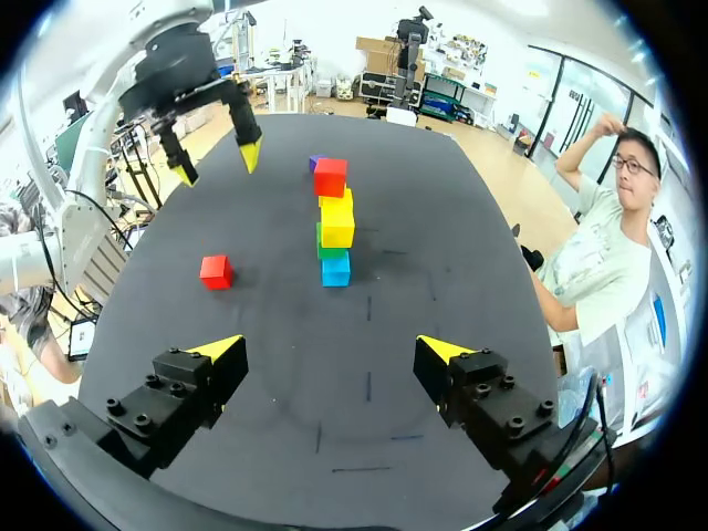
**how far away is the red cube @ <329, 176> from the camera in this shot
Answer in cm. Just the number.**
21.6

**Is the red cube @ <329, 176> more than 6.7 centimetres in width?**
no

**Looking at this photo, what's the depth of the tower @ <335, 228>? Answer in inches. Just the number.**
8.4

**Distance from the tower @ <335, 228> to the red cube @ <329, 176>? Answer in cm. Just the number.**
5.2

